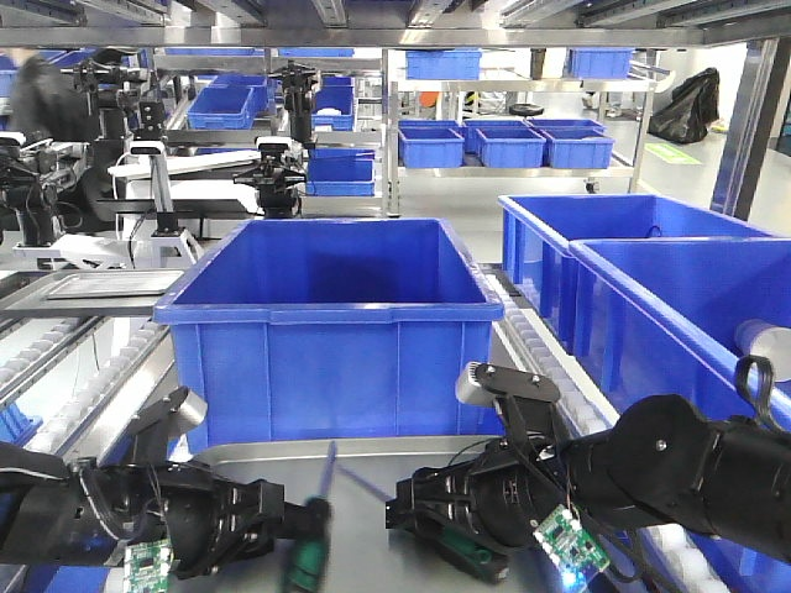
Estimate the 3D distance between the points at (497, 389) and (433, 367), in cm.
21.6
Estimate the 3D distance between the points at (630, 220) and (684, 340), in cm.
84.4
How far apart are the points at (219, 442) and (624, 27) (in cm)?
101.8
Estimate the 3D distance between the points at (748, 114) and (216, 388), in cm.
98.4
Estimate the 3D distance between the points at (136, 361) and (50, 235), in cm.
77.4
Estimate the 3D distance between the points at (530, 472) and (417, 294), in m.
0.70
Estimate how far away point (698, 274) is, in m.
0.85
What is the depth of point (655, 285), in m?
0.86
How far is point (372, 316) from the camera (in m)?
0.61
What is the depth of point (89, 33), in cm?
108.1
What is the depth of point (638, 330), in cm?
66.4
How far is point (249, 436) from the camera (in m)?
0.66
